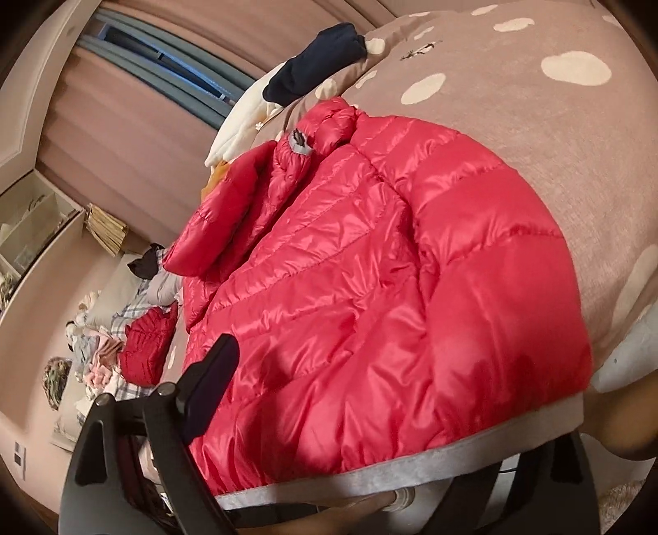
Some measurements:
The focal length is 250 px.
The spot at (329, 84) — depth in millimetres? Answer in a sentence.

It's roughly 515 millimetres from the lens.

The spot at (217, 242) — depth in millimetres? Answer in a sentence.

It's roughly 267 millimetres from the lens.

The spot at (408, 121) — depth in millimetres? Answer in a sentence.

It's roughly 150 millimetres from the lens.

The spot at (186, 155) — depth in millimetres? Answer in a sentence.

It's roughly 1272 millimetres from the lens.

